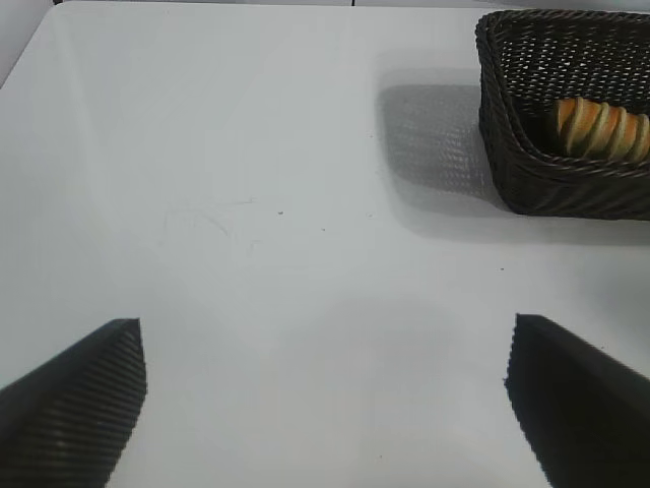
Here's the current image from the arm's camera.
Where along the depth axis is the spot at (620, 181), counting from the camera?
39.7 centimetres.
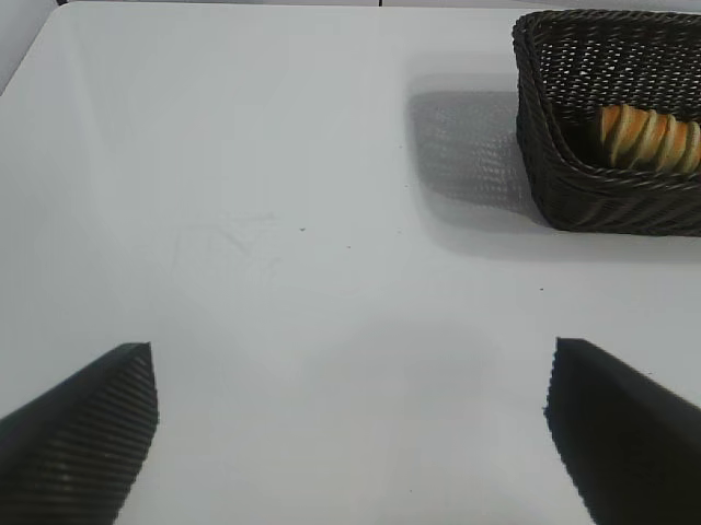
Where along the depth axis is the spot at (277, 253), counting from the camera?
43.9 centimetres.
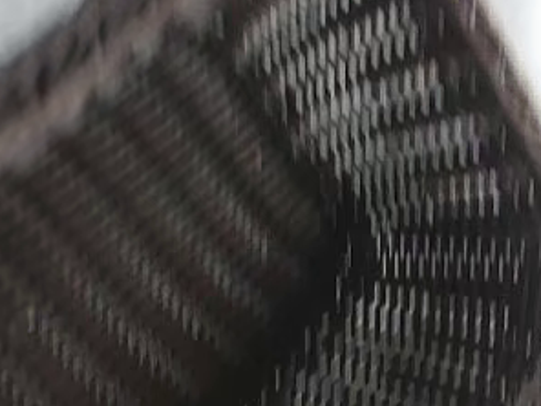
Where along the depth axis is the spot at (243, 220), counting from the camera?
41.9 centimetres.
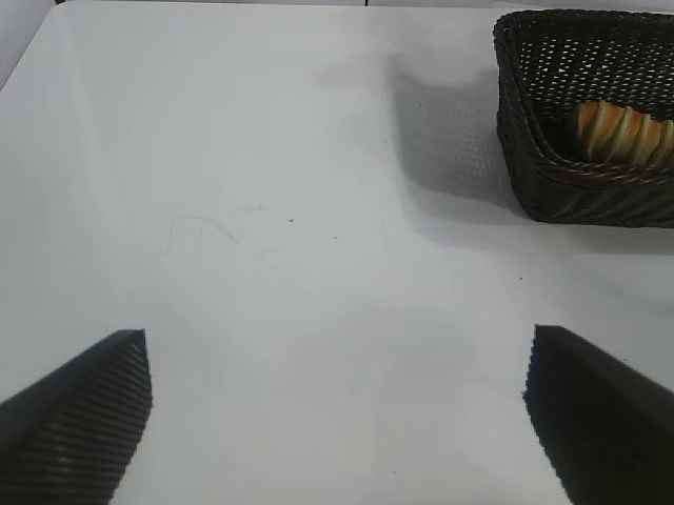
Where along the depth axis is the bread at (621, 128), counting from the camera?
47.3 centimetres.
